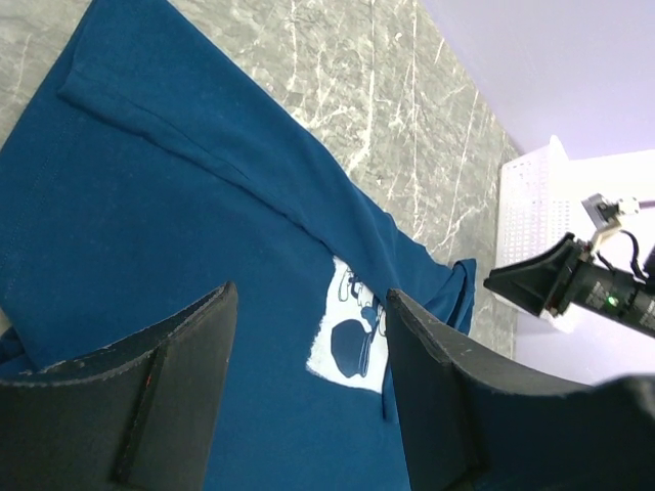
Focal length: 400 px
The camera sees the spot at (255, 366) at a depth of 0.32 metres.
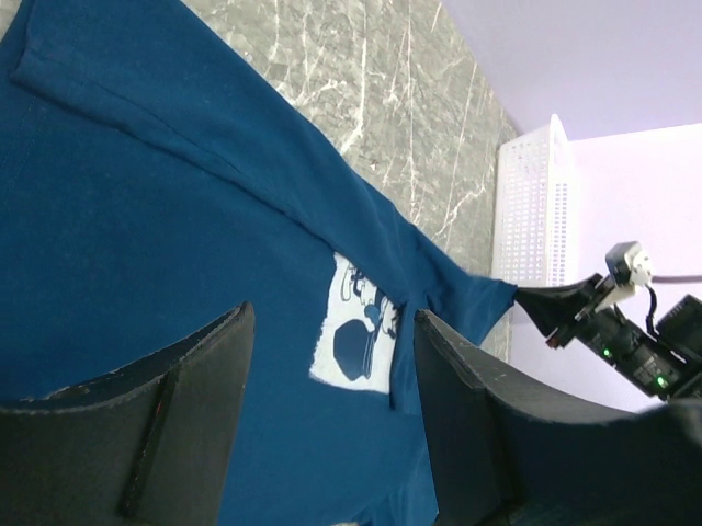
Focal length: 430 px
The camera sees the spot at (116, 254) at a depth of 0.23 metres.
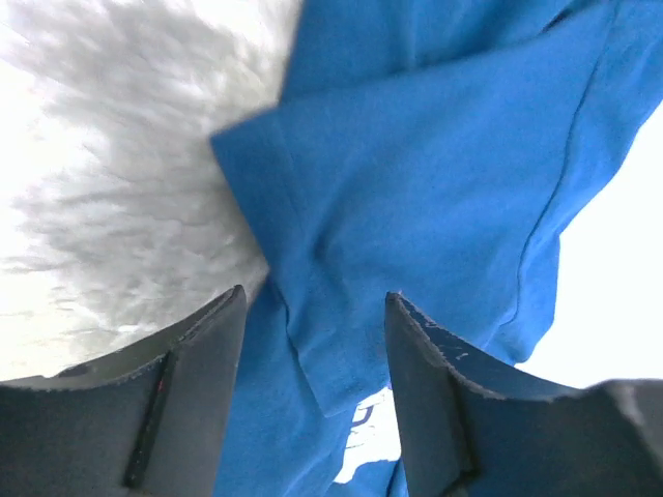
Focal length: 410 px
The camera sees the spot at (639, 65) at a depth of 0.22 metres.
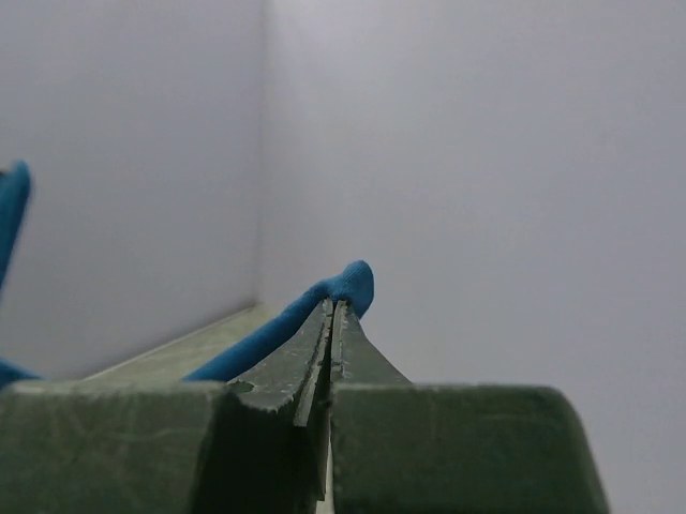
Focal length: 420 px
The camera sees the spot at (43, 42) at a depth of 0.68 metres.
